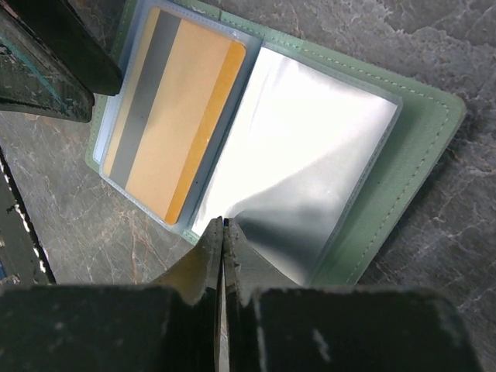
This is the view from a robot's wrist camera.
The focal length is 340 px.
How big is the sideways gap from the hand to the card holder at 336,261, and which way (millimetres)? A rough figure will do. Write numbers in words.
forty-four millimetres to the right
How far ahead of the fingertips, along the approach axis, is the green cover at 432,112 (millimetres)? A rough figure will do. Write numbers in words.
six millimetres
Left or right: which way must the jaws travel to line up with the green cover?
right
